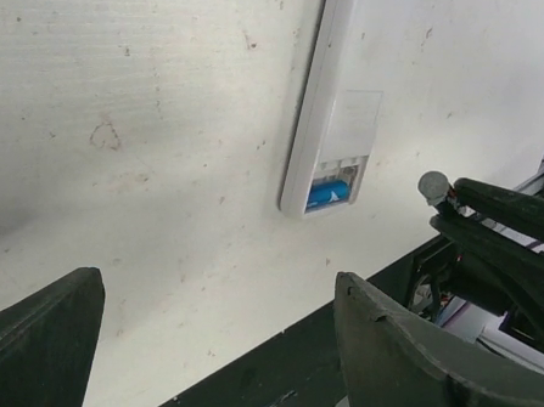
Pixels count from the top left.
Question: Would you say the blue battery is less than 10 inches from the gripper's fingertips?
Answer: Yes.

